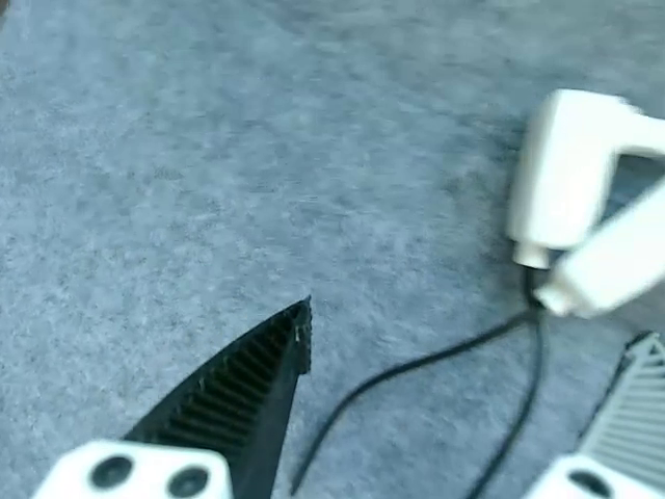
Work out how far the spot at pixel (368, 358) is from the camera's viewpoint. Give it in mm.
=> 191
Which would the camera see as farther away: the spot at pixel (476, 334) or the spot at pixel (91, 393)?
=> spot at pixel (91, 393)
is the spot at pixel (456, 377) closer than 500mm to the camera
=> yep
Could you estimate how far the spot at pixel (282, 290) is from the camera (mm)?
=> 198
How much distance separates the camera from the spot at pixel (295, 463) (mm)?
=> 200
Could you estimate how far the spot at pixel (249, 30) is from the camera (mm)?
=> 198
